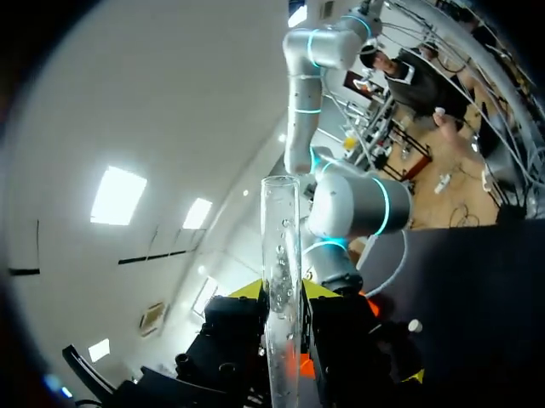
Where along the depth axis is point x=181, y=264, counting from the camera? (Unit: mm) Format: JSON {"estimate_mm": 3375}
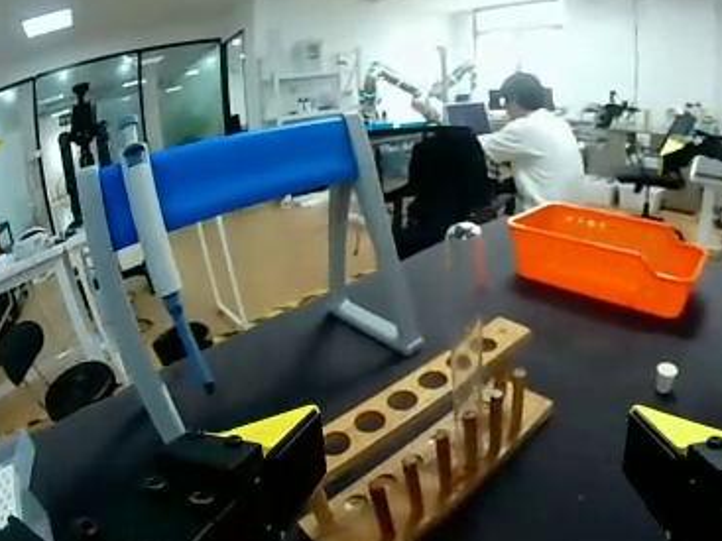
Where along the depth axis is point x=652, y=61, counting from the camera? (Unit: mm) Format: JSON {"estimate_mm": 3644}
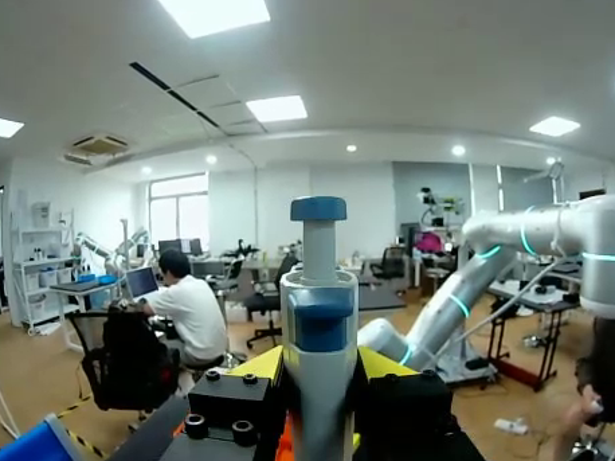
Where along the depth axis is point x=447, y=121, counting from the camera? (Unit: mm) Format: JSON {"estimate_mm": 3238}
